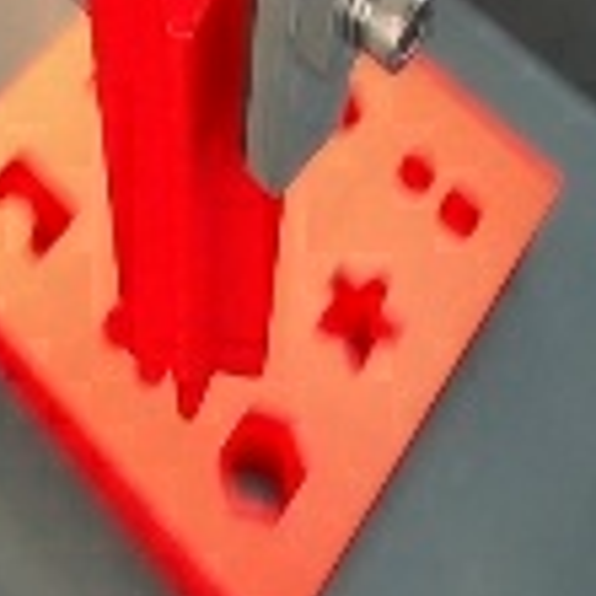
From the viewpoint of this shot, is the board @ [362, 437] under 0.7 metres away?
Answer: Yes
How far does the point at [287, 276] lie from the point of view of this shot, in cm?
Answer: 38.9 centimetres
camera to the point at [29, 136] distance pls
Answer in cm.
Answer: 39.4 centimetres
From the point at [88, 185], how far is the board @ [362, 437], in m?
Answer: 0.153 metres
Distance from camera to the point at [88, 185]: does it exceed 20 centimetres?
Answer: Yes
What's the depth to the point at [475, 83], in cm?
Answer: 51.6 centimetres
